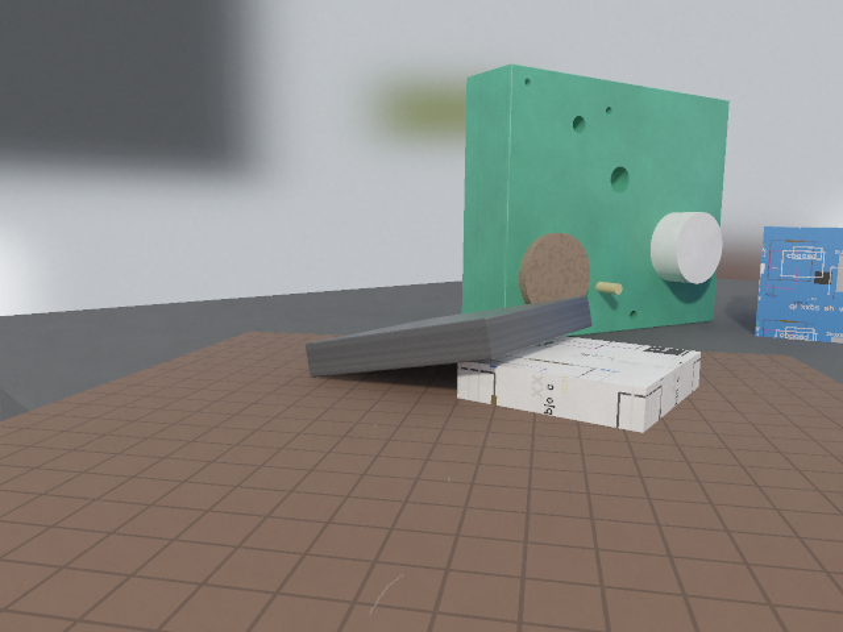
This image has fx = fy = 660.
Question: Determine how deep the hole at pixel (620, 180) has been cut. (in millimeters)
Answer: 12

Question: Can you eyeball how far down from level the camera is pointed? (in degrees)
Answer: 8

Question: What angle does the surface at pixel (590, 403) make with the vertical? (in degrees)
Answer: 0

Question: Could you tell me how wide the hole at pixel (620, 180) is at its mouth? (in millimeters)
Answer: 18

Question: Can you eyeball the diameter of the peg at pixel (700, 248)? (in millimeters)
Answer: 49

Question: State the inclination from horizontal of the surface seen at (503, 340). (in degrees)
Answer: 78

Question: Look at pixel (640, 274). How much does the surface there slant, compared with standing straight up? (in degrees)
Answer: 0

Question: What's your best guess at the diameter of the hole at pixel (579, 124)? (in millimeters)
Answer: 11

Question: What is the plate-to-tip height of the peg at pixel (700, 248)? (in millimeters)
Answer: 22

